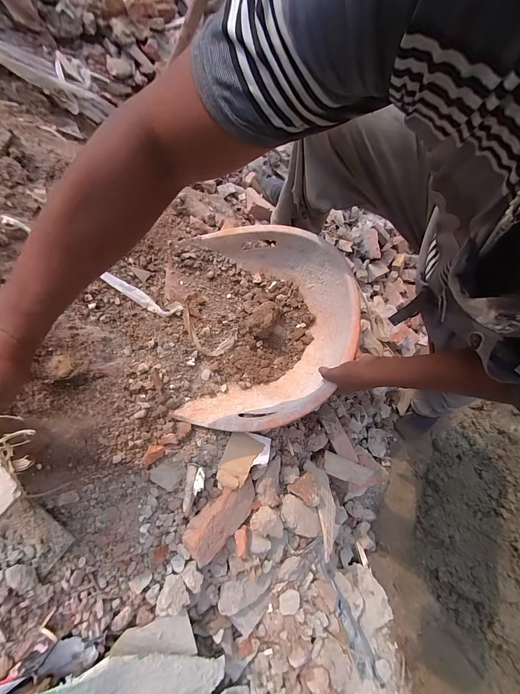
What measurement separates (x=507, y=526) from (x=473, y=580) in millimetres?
240

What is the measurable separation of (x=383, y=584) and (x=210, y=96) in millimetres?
1404

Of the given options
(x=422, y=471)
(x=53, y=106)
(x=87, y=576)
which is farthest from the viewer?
(x=422, y=471)

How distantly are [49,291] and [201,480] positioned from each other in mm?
373

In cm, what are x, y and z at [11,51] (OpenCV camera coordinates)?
(-62.4, -74.2, 74.1)

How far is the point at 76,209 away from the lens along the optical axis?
0.855 feet

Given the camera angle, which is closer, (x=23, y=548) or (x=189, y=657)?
(x=23, y=548)

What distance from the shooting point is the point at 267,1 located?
17.7cm

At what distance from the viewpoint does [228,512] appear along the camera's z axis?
53.8 centimetres

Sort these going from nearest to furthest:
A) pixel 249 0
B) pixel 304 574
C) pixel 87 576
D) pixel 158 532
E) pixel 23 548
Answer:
1. pixel 249 0
2. pixel 23 548
3. pixel 87 576
4. pixel 158 532
5. pixel 304 574

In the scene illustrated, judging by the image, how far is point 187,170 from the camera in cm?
26.4

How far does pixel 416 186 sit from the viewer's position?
0.50 meters

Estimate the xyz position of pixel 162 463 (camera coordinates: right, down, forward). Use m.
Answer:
(-0.181, 0.218, 0.549)

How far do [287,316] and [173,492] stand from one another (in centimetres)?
45.7

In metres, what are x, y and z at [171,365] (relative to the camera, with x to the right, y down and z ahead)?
(-0.184, 0.039, 0.610)

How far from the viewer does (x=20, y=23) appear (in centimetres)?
81.8

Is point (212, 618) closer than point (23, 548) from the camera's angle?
No

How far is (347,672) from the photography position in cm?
64.5

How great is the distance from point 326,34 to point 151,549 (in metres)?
0.64

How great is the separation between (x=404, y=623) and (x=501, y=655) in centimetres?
34.5

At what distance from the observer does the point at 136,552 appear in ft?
1.56

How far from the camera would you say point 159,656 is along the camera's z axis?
43.7cm

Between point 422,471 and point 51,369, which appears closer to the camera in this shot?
point 51,369
